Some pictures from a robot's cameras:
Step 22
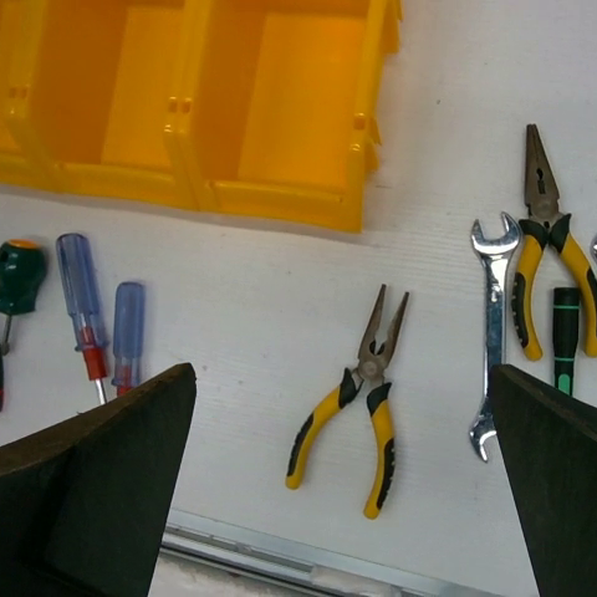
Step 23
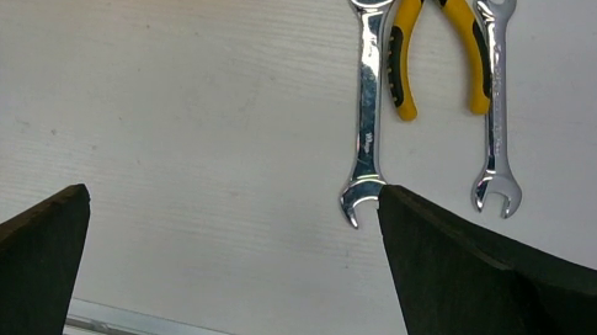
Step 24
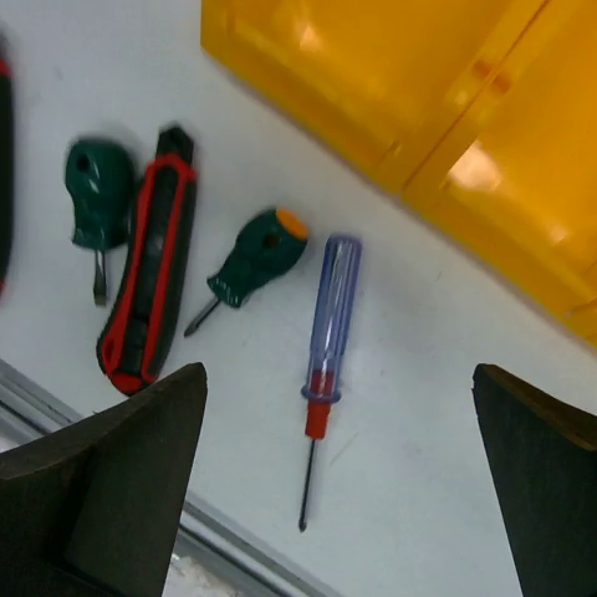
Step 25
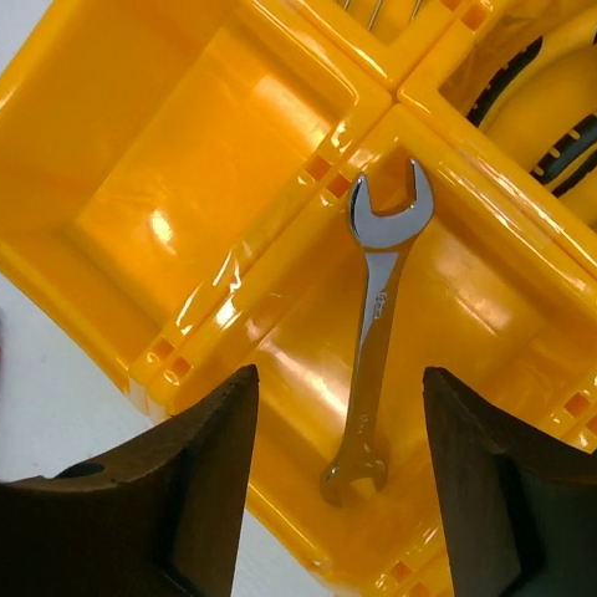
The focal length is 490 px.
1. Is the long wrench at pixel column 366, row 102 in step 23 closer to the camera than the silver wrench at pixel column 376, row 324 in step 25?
No.
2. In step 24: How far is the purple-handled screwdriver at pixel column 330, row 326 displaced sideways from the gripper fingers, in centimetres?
Left 0.6 cm.
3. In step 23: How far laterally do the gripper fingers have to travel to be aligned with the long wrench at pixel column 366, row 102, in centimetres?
Right 8.7 cm.
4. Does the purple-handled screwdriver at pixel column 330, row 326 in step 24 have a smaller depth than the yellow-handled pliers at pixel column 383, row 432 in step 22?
Yes.
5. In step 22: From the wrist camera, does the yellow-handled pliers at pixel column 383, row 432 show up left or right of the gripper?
Right.
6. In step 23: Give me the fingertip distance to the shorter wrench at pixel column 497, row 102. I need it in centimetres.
23.2 cm.
